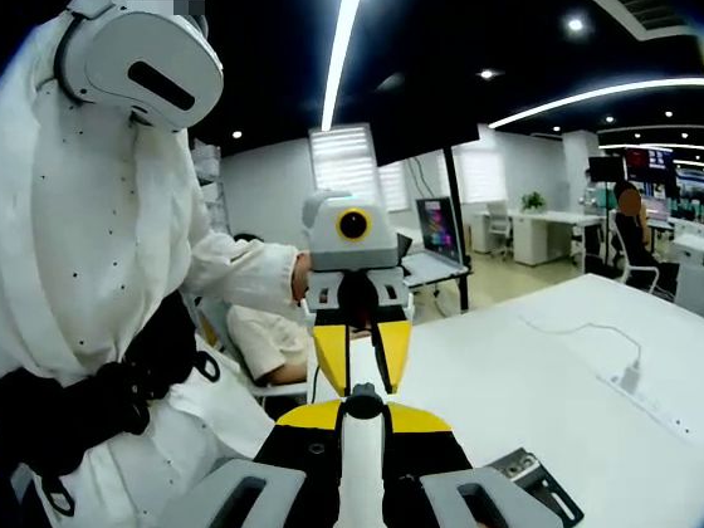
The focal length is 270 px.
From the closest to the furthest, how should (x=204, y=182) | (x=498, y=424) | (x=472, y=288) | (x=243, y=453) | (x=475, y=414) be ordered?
(x=243, y=453)
(x=498, y=424)
(x=475, y=414)
(x=204, y=182)
(x=472, y=288)

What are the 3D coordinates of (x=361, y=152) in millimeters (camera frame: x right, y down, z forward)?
(165, -2035, 4579)

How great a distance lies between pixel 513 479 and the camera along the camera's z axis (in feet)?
0.625

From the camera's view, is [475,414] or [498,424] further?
[475,414]

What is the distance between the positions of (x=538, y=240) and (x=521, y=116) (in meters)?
2.377

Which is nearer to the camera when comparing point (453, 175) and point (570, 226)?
point (453, 175)

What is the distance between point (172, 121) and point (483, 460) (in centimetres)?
53.1

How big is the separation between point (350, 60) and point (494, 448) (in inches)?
134.21

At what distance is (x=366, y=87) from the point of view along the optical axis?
3.160 meters

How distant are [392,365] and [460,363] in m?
0.457

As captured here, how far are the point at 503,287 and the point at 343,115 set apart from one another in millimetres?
3676

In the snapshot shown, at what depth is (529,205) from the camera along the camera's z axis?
3590 millimetres

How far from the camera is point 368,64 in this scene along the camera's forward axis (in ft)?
8.364

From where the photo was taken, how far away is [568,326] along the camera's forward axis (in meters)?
0.537

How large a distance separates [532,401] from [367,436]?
30.3 centimetres

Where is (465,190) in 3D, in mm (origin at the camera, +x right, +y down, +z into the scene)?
(2184, -1440, 4693)

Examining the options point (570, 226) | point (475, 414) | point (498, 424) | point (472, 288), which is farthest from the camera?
point (570, 226)

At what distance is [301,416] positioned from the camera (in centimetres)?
8.3

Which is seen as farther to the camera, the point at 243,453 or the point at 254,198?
the point at 254,198

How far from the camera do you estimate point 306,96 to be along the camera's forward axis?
3.134 meters

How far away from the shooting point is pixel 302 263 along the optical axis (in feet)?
1.051

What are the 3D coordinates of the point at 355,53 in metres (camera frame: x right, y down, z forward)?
(0.019, -2.343, 2.282)

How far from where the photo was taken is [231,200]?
432.3cm
